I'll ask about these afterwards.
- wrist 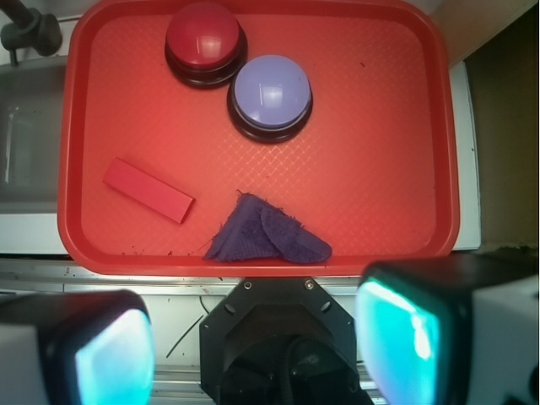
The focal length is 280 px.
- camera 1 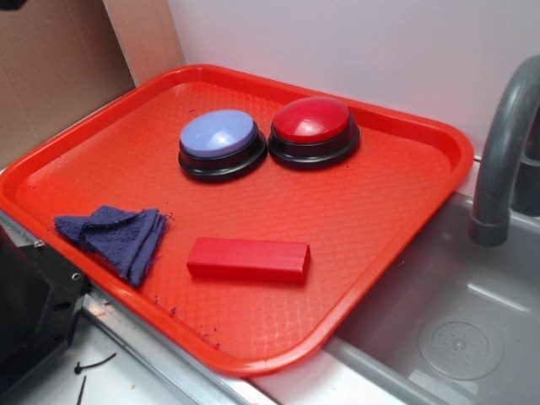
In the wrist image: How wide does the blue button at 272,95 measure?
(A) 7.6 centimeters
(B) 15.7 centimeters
A

